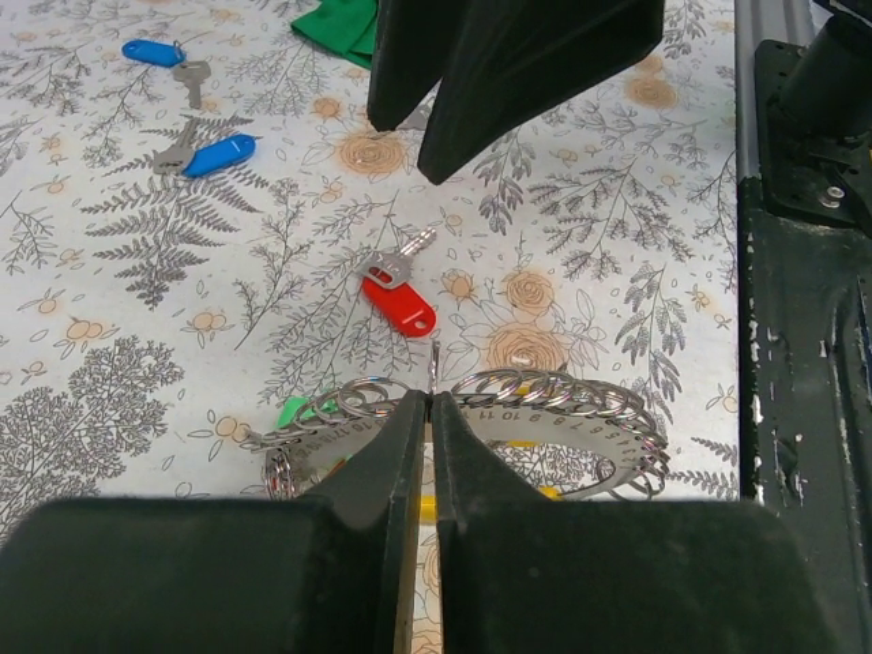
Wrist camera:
After turning the image 90 degrees counterclockwise, is the red-tagged key at (403, 307) above or below the blue-tagged key at (232, 150)?
[a] below [b] above

b

Sweeping a sheet leftward across the whole view, which ends up covered last: the blue-tagged key at (232, 150) or the red-tagged key at (403, 307)?
[a] the blue-tagged key [b] the red-tagged key

a

